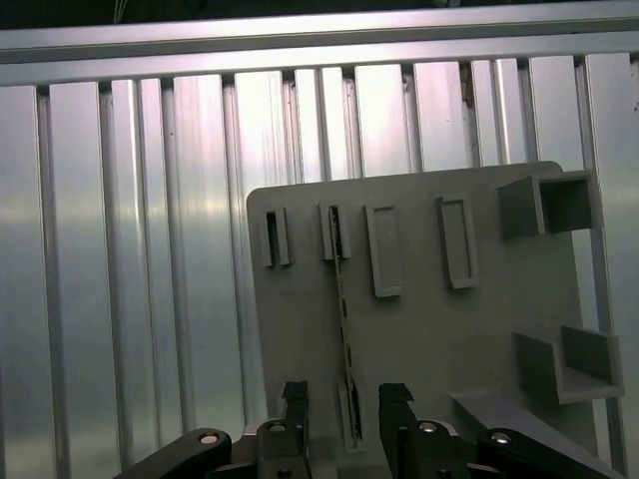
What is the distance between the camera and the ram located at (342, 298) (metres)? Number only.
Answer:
0.241
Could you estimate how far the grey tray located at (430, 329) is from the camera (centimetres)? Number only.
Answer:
24.8
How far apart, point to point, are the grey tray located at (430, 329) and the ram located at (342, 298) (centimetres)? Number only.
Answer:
6.0
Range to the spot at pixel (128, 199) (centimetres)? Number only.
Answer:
25.4
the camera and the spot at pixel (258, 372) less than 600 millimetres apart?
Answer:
yes
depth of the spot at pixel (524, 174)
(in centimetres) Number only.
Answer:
25.6
